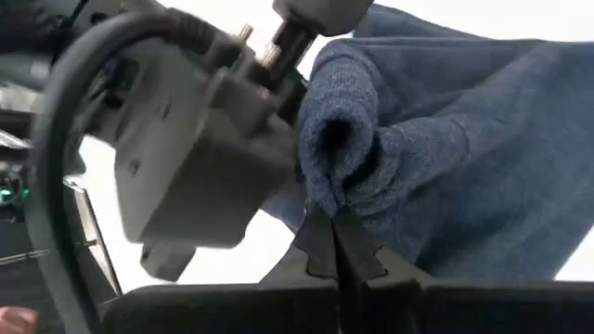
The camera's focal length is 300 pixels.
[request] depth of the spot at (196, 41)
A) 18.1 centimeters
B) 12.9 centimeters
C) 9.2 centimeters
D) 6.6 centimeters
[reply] C)
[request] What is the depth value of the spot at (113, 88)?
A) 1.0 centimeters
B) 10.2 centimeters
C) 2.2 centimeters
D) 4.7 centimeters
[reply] B)
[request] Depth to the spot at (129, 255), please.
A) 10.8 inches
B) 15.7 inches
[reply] B)
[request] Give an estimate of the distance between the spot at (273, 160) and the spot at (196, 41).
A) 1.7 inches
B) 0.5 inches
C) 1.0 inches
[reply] A)
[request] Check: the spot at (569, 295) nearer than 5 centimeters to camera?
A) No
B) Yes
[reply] B)
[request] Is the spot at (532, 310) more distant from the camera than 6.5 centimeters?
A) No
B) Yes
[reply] A)
